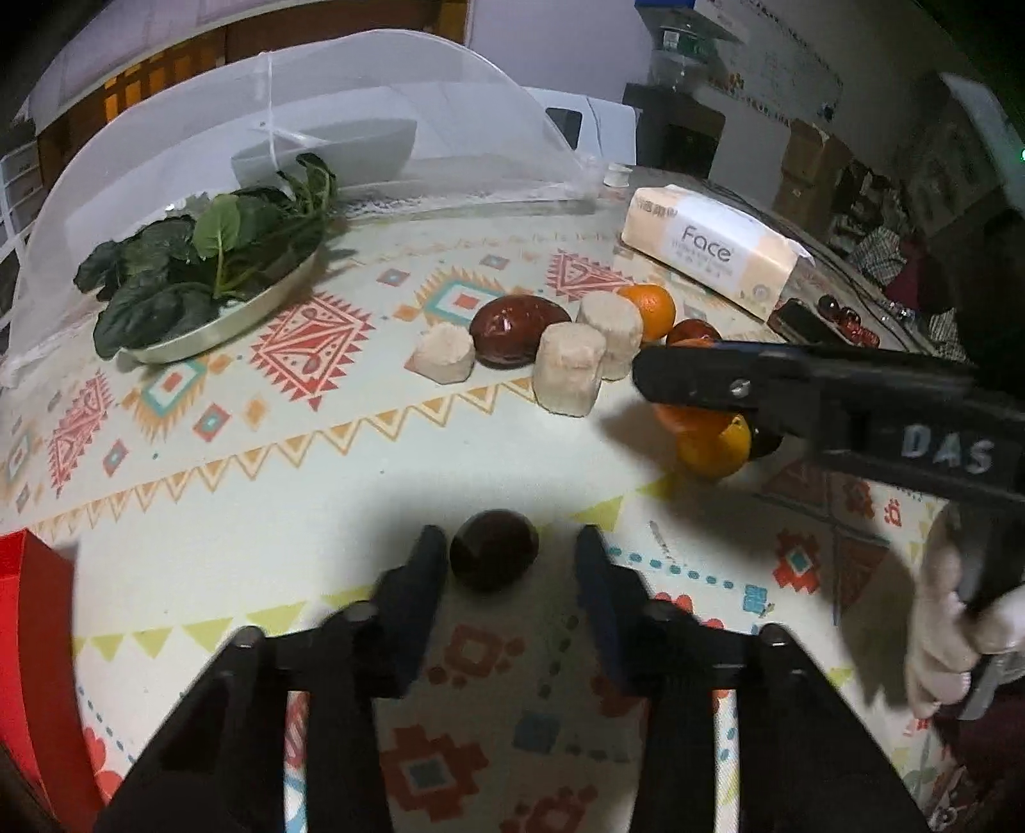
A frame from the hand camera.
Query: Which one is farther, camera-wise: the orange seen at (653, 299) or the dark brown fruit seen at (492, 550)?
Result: The orange.
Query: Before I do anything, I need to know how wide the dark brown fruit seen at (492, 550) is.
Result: 2.8 centimeters.
